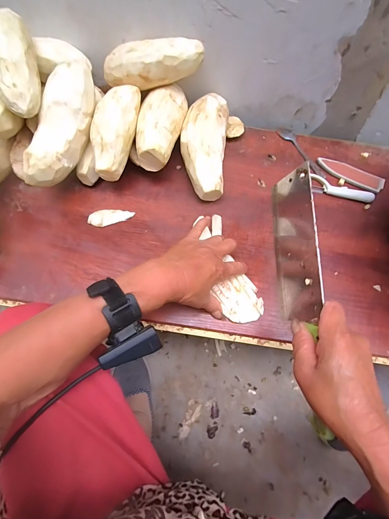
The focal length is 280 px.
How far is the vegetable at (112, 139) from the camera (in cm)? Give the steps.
Opposite edges: (126, 85), (102, 179)
Actual span ≈ 14.9 cm
Span in pixels = √((126 - 102)² + (179 - 85)²) = 97 px
Distance from the camera = focal length · actual span / span in pixels = 280 · 14.9 / 97 = 43.0 cm
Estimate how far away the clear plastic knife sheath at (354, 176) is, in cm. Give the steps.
Opposite edges: (316, 160), (383, 188)
Actual span ≈ 12.8 cm
Span in pixels = √((383 - 316)² + (188 - 160)²) = 73 px
Distance from the camera = focal length · actual span / span in pixels = 280 · 12.8 / 73 = 49.1 cm
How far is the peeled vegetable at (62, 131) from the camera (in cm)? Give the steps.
Opposite edges: (82, 60), (42, 186)
Actual span ≈ 19.5 cm
Span in pixels = √((82 - 42)² + (186 - 60)²) = 132 px
Distance from the camera = focal length · actual span / span in pixels = 280 · 19.5 / 132 = 41.4 cm
